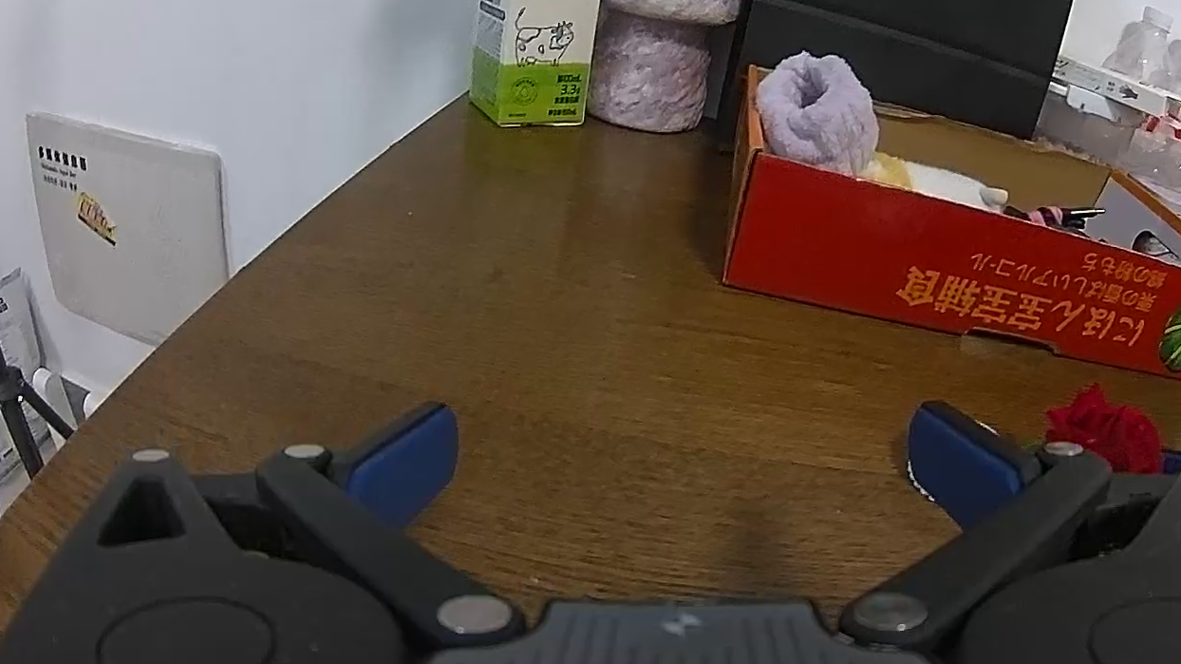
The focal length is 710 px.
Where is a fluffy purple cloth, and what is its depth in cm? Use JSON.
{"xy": [816, 106], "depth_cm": 34.8}
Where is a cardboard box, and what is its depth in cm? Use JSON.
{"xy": [811, 236], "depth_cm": 33.2}
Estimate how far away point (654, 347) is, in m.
0.292
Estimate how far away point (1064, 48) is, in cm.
62.0
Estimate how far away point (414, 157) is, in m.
0.424
